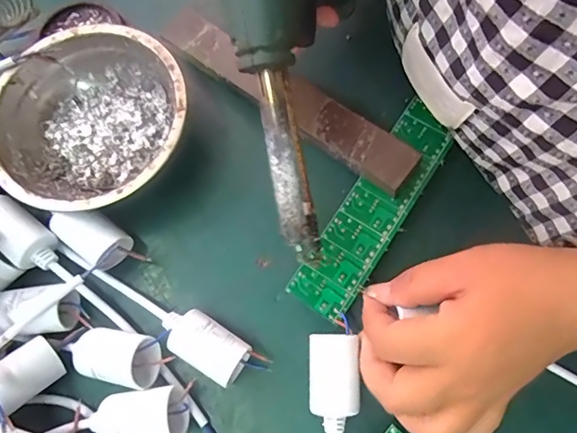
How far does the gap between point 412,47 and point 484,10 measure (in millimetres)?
68

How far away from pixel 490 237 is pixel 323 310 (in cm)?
11.7

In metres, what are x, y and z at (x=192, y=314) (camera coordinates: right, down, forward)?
(-0.056, 0.058, 0.280)

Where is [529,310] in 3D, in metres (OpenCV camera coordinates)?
(0.114, 0.044, 0.214)

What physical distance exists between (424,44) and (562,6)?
0.085 m

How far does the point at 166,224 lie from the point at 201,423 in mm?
125

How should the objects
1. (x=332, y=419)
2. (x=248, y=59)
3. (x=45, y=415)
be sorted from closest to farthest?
(x=248, y=59) < (x=332, y=419) < (x=45, y=415)

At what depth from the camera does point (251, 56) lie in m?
0.207

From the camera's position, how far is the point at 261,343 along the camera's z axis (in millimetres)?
293

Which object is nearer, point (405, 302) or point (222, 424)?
point (405, 302)

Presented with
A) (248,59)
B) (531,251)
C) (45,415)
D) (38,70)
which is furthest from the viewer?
(38,70)

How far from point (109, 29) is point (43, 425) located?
0.249m

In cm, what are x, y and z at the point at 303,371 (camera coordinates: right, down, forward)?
(0.9, 9.5, 28.6)

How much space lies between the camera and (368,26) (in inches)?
13.44

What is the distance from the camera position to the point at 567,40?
0.173 metres

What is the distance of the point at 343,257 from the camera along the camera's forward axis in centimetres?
28.6

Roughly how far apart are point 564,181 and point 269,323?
187 millimetres

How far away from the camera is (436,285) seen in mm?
242

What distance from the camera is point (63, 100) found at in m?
0.340

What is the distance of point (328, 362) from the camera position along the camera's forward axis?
0.265 meters

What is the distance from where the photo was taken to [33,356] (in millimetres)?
277

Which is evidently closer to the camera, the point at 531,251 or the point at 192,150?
the point at 531,251

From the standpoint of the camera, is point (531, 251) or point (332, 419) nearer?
point (531, 251)
